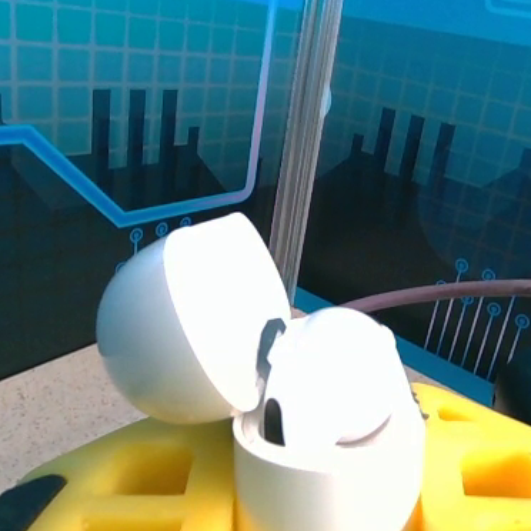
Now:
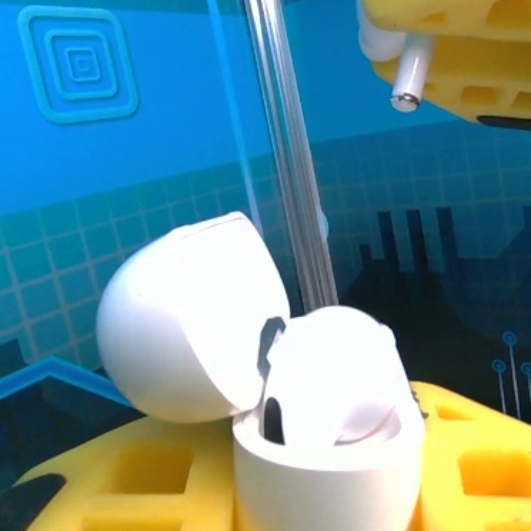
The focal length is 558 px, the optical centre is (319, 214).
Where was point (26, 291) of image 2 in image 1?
[22, 50]
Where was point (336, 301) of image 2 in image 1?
[311, 180]
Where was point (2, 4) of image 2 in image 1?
out of view
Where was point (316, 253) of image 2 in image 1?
[309, 127]
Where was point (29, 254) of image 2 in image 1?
[35, 14]
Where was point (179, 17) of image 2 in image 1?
out of view
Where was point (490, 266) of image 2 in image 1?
[470, 193]
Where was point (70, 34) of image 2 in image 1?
out of view
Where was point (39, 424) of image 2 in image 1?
[0, 186]
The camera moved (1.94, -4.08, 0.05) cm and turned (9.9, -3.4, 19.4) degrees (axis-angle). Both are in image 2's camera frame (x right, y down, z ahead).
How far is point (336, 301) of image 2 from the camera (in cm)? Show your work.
Same point in image 1: (311, 180)
Lens distortion: small
With the camera's turn undone = (311, 180) rotated by (-9.9, 3.4, -19.4) degrees = (349, 274)
Disparity in y = 274 − 301 = -27 px
Pixels from centre = 274 − 214 = 60 px
Depth = (focal length × move down − pixels from centre × move ahead) ÷ disparity = (558 × (-4.08) − 60 × 0.05) ÷ (-27) = (-2276.64 − 3) ÷ (-27) = -2279.64 ÷ (-27) = 84.4 cm
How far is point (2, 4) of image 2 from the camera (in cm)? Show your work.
Same point in image 1: out of view, so can't triangulate
Depth by eye ≈ 51.1 cm
